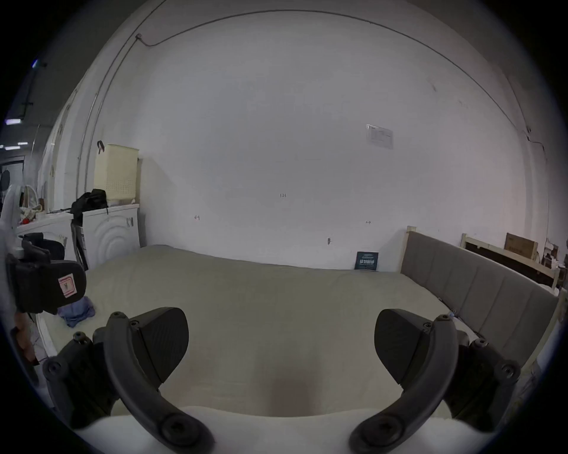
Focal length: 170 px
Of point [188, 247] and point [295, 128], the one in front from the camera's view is point [295, 128].
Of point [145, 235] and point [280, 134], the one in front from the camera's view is point [280, 134].
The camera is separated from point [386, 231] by 1.075 meters.
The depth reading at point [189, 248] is 1.201 meters.
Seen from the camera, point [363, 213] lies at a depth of 1.071 meters.
